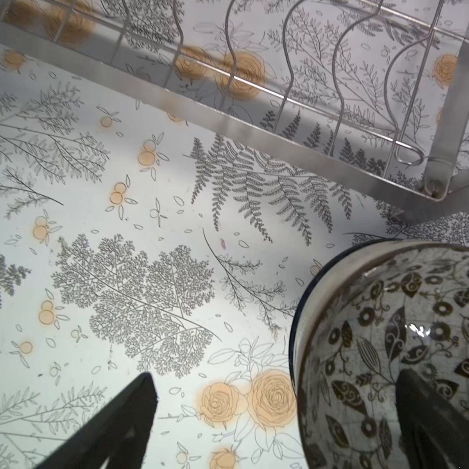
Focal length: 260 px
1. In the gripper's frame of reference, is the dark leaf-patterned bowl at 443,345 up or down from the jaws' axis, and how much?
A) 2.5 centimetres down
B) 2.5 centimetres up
A)
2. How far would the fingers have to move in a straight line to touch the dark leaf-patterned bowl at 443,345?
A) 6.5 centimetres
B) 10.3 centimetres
B)
